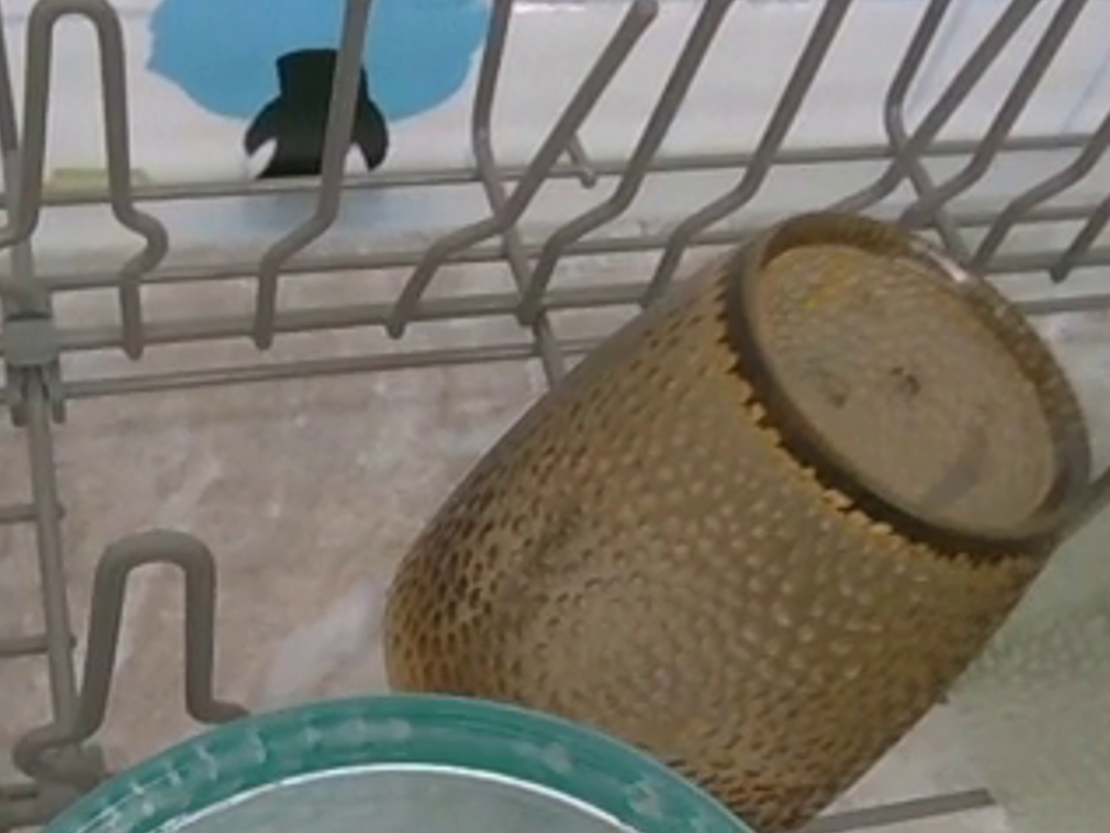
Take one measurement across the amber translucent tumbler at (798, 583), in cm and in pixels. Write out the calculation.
Real size ≈ 6.0 cm
Edge pixels: (576, 376), (929, 705)
Size in the image = √((929 − 576)² + (705 − 376)²) = 483 px
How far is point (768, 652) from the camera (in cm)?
15.8
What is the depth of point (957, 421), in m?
0.157
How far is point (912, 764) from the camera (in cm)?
29.6
